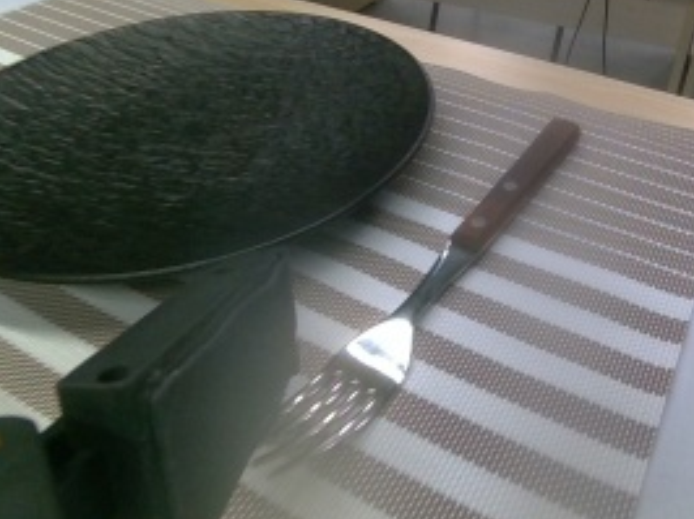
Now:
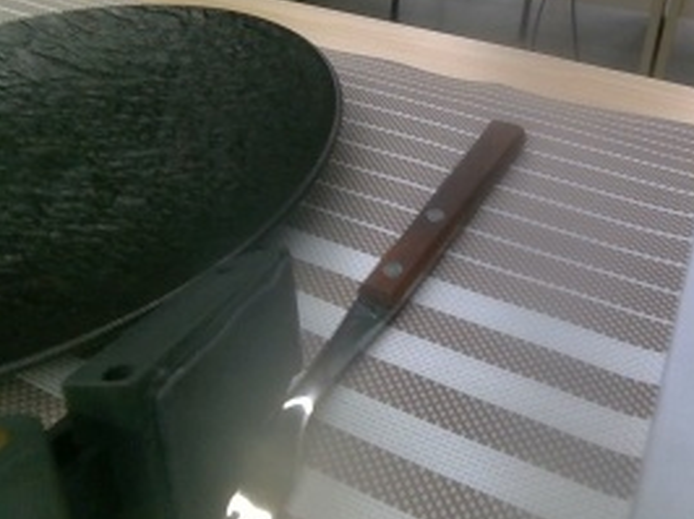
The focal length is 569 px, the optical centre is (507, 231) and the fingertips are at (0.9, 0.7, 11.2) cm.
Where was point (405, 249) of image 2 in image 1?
[487, 209]
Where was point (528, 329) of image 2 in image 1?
[584, 276]
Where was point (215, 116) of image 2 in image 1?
[324, 101]
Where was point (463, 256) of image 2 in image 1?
[530, 221]
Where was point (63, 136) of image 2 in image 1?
[203, 111]
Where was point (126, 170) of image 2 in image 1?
[256, 139]
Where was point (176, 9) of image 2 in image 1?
[289, 15]
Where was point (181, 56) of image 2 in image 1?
[293, 53]
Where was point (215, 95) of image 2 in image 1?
[323, 85]
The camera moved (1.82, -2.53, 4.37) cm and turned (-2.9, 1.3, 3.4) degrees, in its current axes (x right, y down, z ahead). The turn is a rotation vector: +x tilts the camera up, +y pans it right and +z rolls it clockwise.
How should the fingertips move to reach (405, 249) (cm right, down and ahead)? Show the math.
Same point in image 1: (487, 209)
Lens distortion: small
Corrected for the turn = (487, 209) rotated by (2.9, -1.3, -3.4) degrees = (472, 182)
Parallax in x = 472 - 405 = 67 px
Pixels from centre = 472 - 507 = -35 px
Depth = (focal length * move right - pixels from centre * move ahead) / parallax = (569 * 1.82 - (-35) * 4.37) / 67 = (1035.58 - (-152.95)) / 67 = 1188.53 / 67 = 17.7 cm
Right of the camera = (x - centre x) * depth / focal length = (405 - 507) * 17.7 / 569 = -3.2 cm
Down from the camera = (y - centre y) * depth / focal length = (249 - 231) * 17.7 / 569 = 0.6 cm
Offset = (right, down, depth) - fingertips = (-3.2, 0.6, 17.7) - (0.9, 0.7, 11.2) = (-4.1, -0.1, 6.5) cm
Between the fingers? no
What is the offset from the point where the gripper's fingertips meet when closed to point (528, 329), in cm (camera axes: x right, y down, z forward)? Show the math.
Same point in image 1: (584, 276)
Lens distortion: small
Corrected for the turn = (584, 276) rotated by (2.9, -1.3, -3.4) degrees = (572, 243)
Parallax in y = 243 - 329 = -86 px
Pixels from centre = 243 - 231 = 12 px
Depth = (focal length * move down - pixels from centre * move ahead) / parallax = (569 * (-2.53) - 12 * 4.37) / (-86) = (-1439.57 - 52.44) / (-86) = -1492.01 / (-86) = 17.3 cm
Right of the camera = (x - centre x) * depth / focal length = (528 - 507) * 17.3 / 569 = 0.6 cm
Down from the camera = (y - centre y) * depth / focal length = (329 - 231) * 17.3 / 569 = 3.0 cm
Offset = (right, down, depth) - fingertips = (0.6, 3.0, 17.3) - (0.9, 0.7, 11.2) = (-0.3, 2.3, 6.1) cm
Between the fingers? no
